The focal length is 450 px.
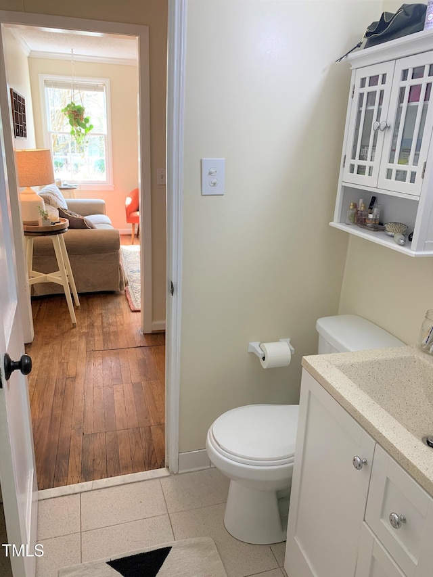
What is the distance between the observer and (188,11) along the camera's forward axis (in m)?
1.54

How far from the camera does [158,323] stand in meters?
3.57

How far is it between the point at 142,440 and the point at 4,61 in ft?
7.59

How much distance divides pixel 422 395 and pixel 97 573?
1.27 m

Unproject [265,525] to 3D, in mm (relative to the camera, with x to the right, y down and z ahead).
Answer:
(189, 913, 1742)

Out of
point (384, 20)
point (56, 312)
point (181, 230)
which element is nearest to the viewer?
point (384, 20)

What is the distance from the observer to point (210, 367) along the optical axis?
199 centimetres

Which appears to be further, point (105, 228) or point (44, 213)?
point (105, 228)

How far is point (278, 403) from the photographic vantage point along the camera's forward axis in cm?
215

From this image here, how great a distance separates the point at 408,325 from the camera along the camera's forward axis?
1.65 meters

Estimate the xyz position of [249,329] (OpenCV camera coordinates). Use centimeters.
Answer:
(15, 18, 199)

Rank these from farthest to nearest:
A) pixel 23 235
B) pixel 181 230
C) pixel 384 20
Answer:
pixel 23 235, pixel 181 230, pixel 384 20

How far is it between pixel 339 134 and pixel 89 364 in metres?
2.16

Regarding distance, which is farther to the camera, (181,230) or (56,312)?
(56,312)

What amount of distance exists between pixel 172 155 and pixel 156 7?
5.88ft

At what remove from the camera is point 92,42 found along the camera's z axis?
5234mm

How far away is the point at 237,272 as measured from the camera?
1.89 metres

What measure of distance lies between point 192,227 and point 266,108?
530 millimetres

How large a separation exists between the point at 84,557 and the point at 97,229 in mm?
3005

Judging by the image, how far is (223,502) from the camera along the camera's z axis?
1.94 metres

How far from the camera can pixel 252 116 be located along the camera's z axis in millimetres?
1710

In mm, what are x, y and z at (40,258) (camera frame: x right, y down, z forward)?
(-1545, -267, 3963)

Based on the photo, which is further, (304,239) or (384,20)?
(304,239)
